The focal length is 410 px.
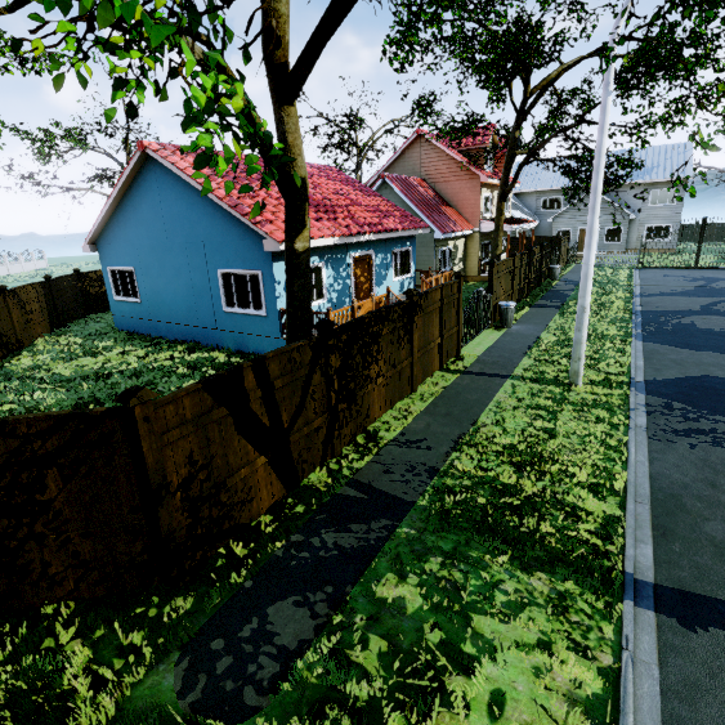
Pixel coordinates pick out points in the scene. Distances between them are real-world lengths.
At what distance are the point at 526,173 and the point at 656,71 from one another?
32.8 meters

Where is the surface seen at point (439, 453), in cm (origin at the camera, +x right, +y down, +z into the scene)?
(145, 171, 786)

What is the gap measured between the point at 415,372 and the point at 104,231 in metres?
14.3

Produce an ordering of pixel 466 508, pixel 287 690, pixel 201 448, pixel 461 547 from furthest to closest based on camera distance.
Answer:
pixel 466 508
pixel 461 547
pixel 201 448
pixel 287 690

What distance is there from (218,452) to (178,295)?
11.4 metres

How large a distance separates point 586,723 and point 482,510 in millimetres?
2782

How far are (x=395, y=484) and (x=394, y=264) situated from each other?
1329cm

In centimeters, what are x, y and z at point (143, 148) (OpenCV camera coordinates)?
(-715, -700, 1310)

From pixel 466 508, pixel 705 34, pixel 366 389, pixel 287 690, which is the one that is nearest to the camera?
pixel 287 690

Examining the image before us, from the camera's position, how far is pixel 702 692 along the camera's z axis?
405cm

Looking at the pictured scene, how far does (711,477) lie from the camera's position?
706 centimetres

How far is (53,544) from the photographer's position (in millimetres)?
4727

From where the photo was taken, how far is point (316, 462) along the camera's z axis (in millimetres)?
7362

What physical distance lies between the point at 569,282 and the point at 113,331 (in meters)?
25.2

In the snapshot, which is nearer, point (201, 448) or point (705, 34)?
point (201, 448)

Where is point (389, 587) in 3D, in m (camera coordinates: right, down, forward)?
(0.33, 2.74, 5.15)

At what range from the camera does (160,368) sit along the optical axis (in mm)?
12618

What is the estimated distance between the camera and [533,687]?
4113 mm

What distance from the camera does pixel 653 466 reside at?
7.44 meters

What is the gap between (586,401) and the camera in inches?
390

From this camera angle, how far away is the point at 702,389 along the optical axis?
406 inches

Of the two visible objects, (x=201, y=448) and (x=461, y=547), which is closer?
(x=201, y=448)
